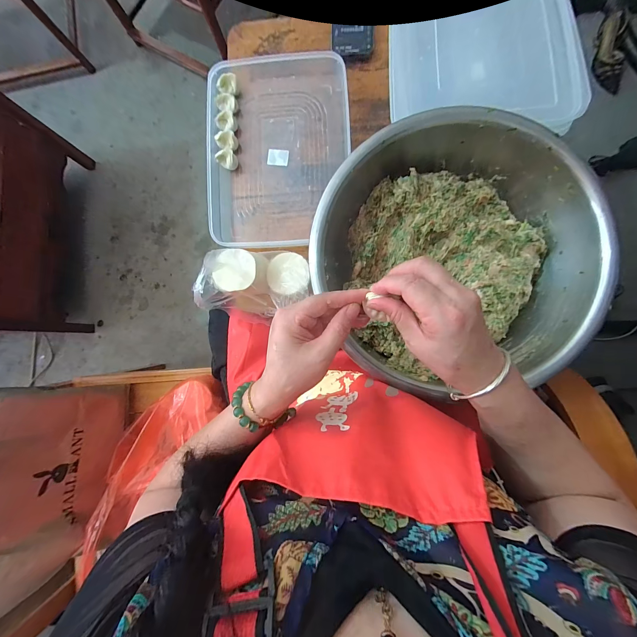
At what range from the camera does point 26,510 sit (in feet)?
1.617

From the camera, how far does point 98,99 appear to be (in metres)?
1.180

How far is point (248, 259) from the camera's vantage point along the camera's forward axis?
0.449m

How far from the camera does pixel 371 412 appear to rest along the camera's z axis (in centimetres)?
29.6

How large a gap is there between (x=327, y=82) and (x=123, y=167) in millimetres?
1037

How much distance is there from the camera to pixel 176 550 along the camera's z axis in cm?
17.0

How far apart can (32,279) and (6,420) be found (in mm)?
659

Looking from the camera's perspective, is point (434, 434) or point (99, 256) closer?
point (434, 434)

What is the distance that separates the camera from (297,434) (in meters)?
0.279

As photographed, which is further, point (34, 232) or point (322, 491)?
point (34, 232)

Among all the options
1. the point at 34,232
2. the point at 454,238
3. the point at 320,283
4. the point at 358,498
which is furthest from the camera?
the point at 34,232

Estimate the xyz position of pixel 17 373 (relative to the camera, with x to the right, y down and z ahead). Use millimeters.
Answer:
(-1272, 234, 1179)

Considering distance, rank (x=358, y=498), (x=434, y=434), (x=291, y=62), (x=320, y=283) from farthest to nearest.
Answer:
(x=291, y=62) → (x=320, y=283) → (x=434, y=434) → (x=358, y=498)

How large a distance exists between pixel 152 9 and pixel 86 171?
2.422ft

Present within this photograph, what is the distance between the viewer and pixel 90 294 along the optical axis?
3.545 ft

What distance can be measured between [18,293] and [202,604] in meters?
1.129

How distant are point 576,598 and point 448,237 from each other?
1.340ft

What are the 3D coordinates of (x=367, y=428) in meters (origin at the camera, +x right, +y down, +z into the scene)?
(0.048, 0.107, 0.271)

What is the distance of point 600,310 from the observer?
35.3 cm

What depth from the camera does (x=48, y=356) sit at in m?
1.154

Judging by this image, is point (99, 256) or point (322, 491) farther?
point (99, 256)

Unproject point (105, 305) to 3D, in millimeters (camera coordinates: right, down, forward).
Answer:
(-843, -52, 1106)

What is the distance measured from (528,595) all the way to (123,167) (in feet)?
5.115
